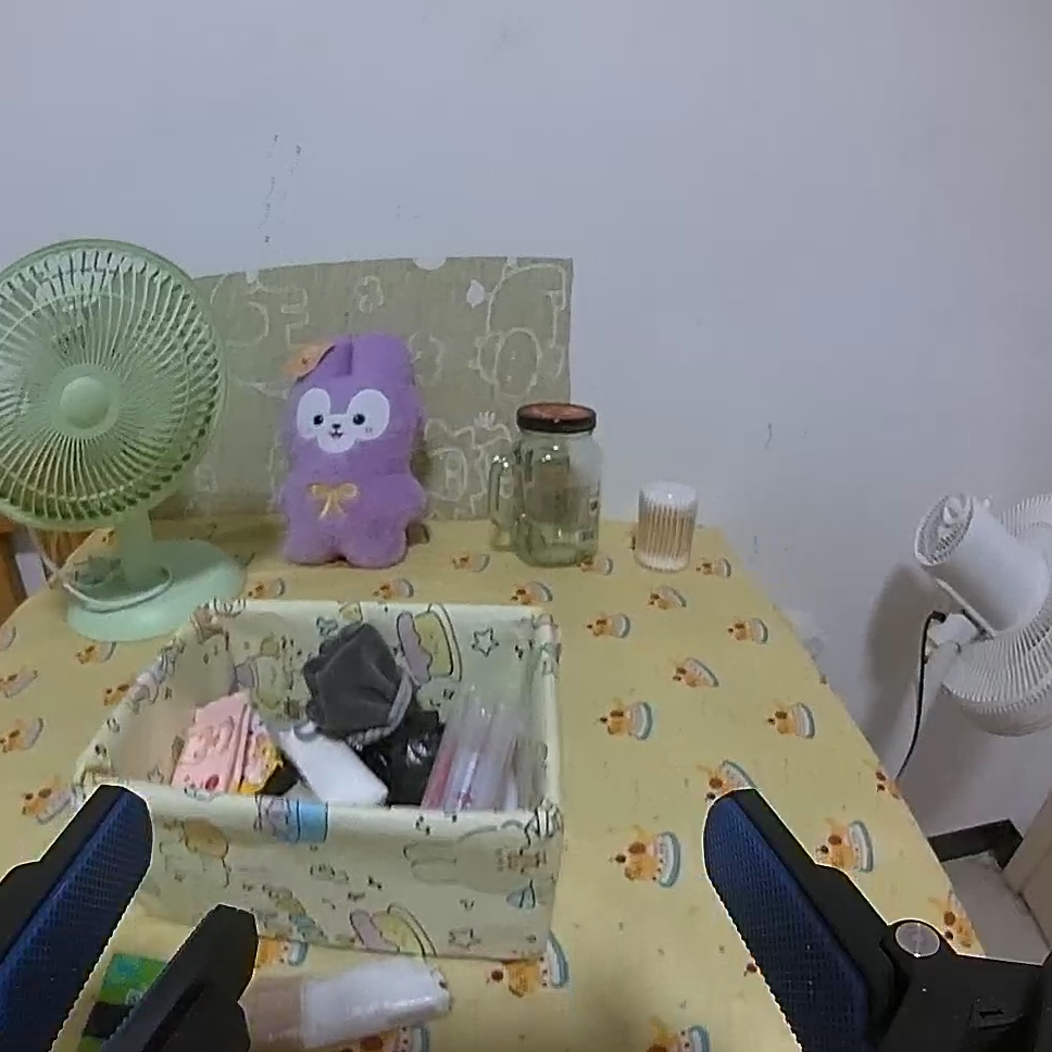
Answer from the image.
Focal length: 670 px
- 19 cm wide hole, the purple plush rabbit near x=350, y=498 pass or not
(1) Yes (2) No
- (1) Yes
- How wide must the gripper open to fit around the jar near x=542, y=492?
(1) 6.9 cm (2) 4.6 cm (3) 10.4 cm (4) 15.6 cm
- (3) 10.4 cm
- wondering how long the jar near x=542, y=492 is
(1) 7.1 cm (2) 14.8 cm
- (2) 14.8 cm
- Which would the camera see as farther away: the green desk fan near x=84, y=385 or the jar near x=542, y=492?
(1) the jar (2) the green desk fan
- (1) the jar
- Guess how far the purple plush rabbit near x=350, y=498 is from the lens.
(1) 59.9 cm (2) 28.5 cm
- (1) 59.9 cm
